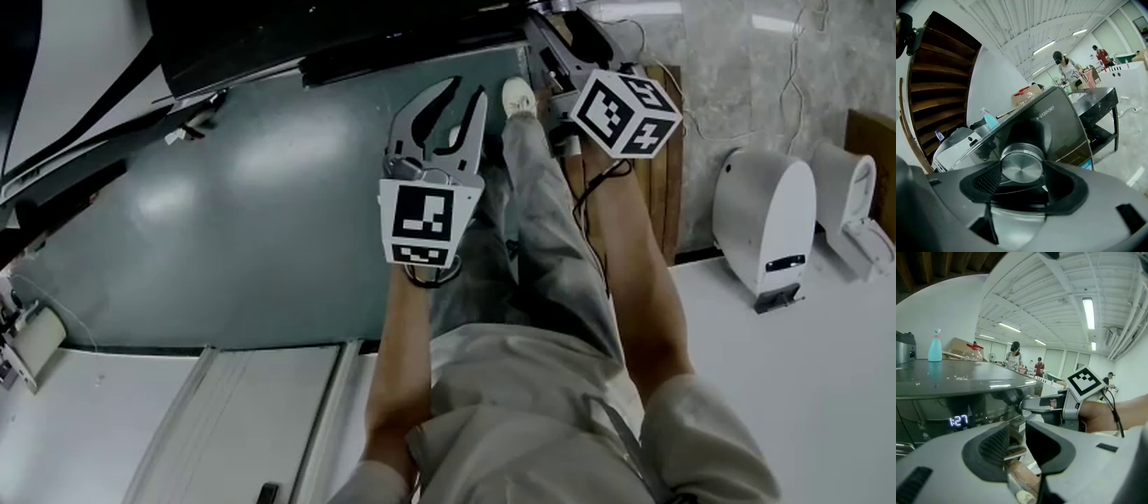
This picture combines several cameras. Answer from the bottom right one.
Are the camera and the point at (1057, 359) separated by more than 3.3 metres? Yes
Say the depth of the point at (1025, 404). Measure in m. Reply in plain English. Maybe 0.20 metres.
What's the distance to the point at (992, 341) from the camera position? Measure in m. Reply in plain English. Depth: 5.26 metres.
